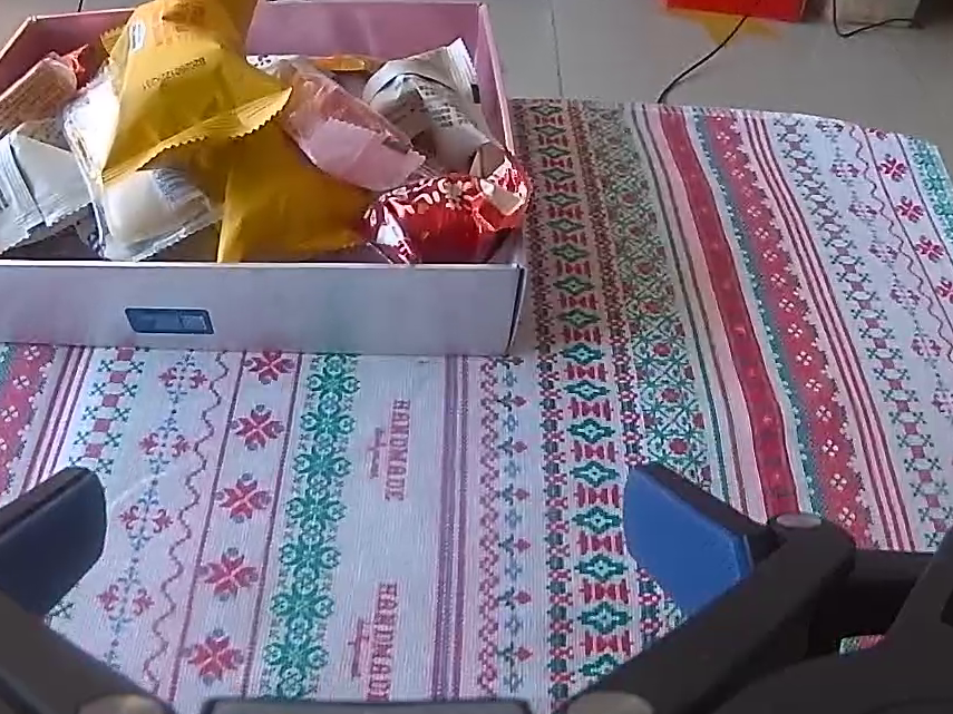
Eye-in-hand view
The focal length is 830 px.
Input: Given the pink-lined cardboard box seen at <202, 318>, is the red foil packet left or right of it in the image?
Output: Right.
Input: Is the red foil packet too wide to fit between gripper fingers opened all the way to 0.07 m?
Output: No.
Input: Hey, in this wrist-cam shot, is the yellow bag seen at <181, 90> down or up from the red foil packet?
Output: Up.
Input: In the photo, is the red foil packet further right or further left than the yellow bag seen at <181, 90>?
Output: Right.
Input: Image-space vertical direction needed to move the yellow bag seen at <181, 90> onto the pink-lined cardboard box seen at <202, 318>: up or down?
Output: Down.
